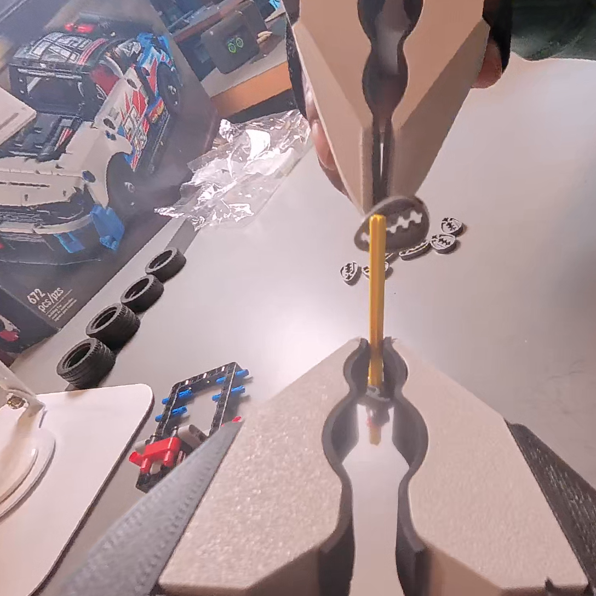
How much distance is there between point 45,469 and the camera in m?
0.35

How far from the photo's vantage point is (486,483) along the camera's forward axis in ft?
0.23

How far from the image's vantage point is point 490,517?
6.4 centimetres

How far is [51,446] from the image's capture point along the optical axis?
36.4 cm

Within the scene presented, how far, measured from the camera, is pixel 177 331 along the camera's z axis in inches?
16.49

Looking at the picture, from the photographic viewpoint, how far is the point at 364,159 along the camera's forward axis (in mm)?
138

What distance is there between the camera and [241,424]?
96 millimetres

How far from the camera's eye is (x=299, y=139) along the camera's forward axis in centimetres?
60.1

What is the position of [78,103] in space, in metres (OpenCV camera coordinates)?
(-0.230, -0.202, 0.599)

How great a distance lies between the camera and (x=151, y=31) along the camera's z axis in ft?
2.19
